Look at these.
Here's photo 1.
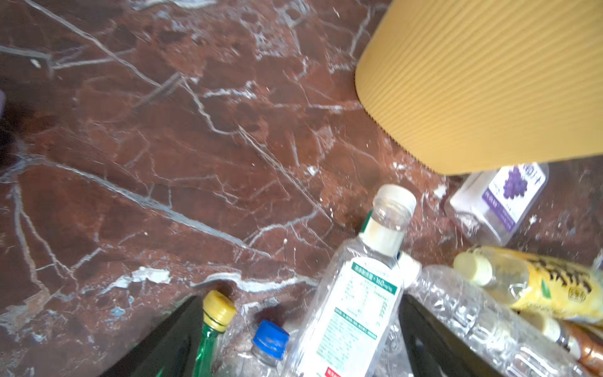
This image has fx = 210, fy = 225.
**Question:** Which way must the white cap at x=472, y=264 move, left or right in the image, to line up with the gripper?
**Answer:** left

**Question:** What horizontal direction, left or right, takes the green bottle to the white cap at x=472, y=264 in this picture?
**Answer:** right

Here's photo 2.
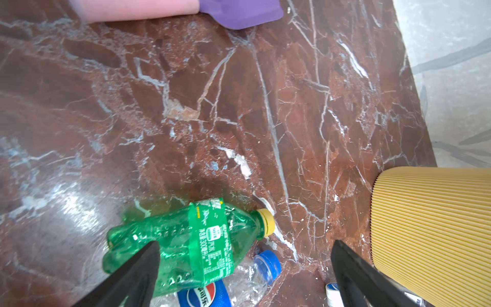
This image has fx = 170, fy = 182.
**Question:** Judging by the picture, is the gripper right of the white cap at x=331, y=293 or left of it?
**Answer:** left

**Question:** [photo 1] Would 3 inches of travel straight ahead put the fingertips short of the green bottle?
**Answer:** no

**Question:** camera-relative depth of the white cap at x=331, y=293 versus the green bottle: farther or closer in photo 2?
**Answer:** farther

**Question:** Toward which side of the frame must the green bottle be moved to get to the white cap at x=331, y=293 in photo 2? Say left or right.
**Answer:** right

